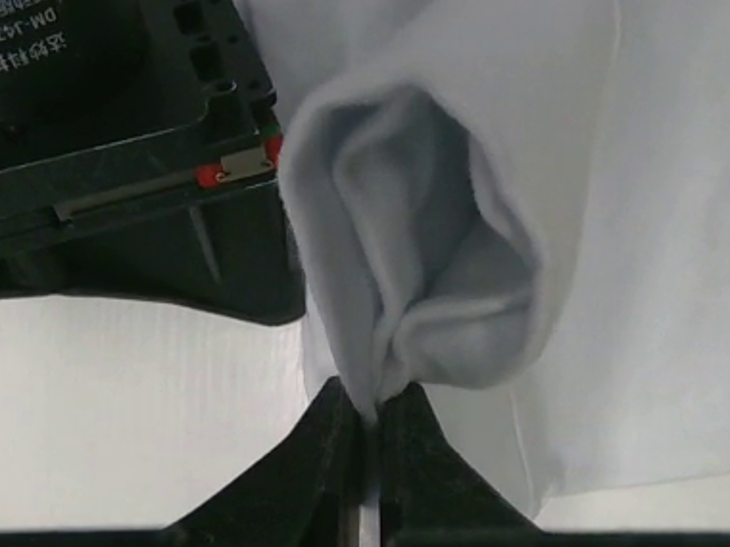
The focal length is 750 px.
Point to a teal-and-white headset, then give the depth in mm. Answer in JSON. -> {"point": null, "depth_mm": null}
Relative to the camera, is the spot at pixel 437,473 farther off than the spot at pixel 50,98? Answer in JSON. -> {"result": false}
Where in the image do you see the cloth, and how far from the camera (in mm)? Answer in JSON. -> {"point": [652, 223], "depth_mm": 223}
